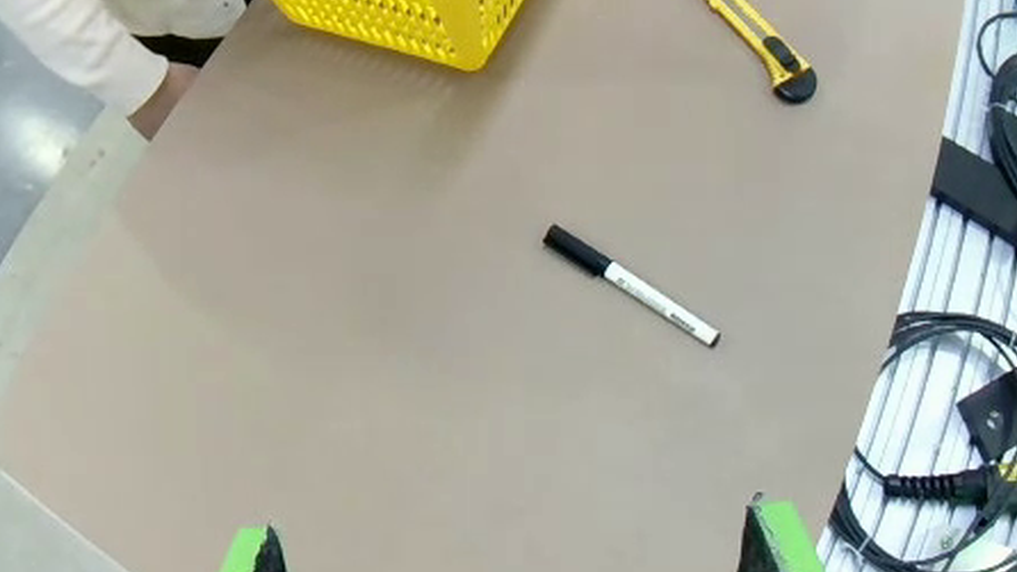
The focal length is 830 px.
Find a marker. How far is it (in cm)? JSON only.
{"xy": [562, 240], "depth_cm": 55.8}
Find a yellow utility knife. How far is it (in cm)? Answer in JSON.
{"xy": [794, 80], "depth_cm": 57.9}
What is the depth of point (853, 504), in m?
0.598
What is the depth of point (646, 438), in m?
0.507
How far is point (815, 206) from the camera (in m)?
0.550
